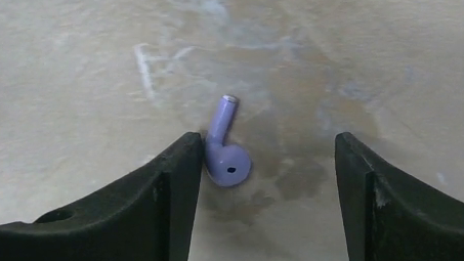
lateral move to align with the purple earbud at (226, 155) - 0.6 inches left
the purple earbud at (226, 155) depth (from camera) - 6.0 inches
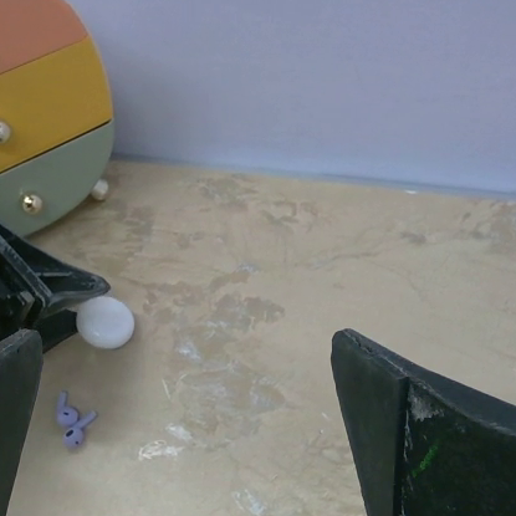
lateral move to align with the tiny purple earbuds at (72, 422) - 3.5 inches left
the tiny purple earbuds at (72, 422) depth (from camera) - 14.8 inches
